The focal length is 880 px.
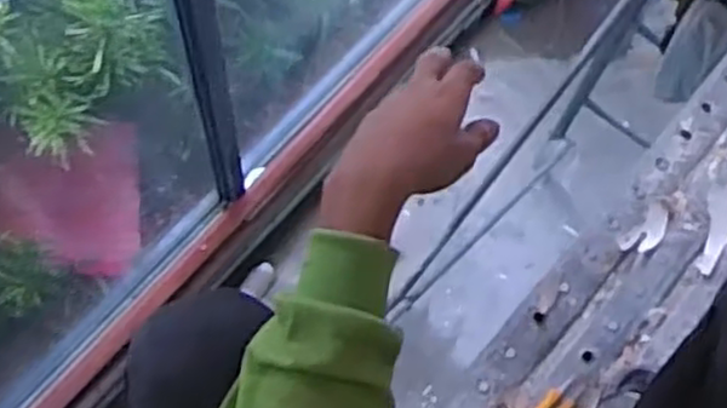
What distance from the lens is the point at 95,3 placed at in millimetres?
2420

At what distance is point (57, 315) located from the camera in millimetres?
2527

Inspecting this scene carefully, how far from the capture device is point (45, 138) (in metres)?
2.36

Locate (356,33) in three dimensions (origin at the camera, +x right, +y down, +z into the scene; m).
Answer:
(-0.021, -0.537, 2.789)

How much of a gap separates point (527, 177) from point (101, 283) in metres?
1.32

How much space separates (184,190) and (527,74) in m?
1.15

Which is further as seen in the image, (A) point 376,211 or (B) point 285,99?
(B) point 285,99

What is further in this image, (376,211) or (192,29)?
(192,29)

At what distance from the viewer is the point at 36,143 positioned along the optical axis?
7.719ft

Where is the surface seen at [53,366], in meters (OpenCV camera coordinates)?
(-0.862, 0.452, 2.420)

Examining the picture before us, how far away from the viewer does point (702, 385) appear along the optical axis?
22.92 inches

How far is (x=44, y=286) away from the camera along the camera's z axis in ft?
8.24

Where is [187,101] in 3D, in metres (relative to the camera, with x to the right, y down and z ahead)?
(-0.528, -0.308, 2.636)

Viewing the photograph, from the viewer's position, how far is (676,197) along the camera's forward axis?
1.07 metres

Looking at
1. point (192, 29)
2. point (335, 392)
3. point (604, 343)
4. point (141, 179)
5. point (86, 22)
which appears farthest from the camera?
point (141, 179)

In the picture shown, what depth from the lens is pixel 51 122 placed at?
92.17 inches

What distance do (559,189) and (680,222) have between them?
169.2 centimetres

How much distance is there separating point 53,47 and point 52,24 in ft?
0.20

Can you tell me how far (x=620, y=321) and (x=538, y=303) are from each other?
9.6 cm

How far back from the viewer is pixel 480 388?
963mm

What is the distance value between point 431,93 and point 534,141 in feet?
7.00

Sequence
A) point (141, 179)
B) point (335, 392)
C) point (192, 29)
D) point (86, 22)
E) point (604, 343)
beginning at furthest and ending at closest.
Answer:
1. point (141, 179)
2. point (86, 22)
3. point (192, 29)
4. point (604, 343)
5. point (335, 392)

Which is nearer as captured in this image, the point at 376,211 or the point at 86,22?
the point at 376,211
